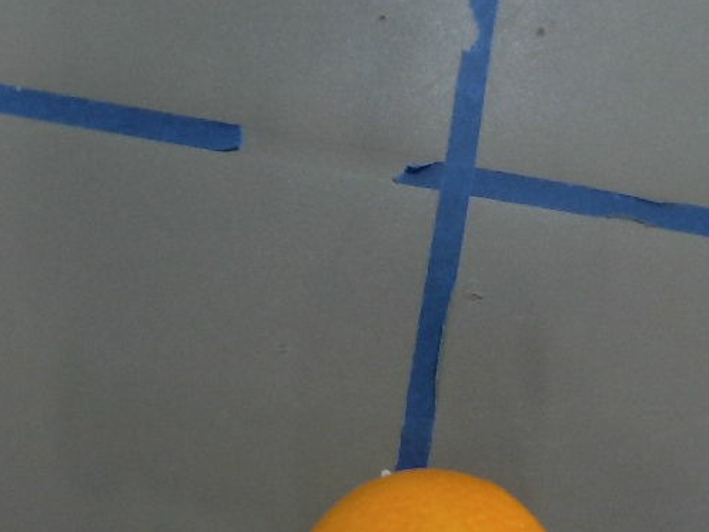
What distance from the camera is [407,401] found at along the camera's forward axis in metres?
0.205

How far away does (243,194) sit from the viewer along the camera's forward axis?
21.3cm

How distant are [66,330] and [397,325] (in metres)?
0.102

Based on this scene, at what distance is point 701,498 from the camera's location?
0.669ft

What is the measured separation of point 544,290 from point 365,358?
61 mm

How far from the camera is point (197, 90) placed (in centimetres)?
21.8

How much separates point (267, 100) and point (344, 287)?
6.7 centimetres

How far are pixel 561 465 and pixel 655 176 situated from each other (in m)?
0.100

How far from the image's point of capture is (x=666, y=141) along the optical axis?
0.721 ft

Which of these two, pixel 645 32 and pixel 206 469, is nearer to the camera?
pixel 206 469

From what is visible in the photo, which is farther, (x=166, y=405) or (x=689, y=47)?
(x=689, y=47)

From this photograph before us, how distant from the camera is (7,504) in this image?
0.198m

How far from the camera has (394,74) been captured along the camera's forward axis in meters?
0.220

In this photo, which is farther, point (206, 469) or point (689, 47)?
point (689, 47)

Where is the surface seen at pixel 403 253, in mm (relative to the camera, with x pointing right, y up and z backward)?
(16, 4, -212)

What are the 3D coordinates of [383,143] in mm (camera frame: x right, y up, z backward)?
(9, 41, -217)

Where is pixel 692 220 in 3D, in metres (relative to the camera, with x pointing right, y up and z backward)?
(0.112, 0.015, -0.216)

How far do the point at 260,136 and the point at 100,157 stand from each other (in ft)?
0.169

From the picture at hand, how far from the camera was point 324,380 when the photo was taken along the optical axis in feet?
0.675

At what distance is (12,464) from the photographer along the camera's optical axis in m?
0.200

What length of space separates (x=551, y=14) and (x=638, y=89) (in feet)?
0.129
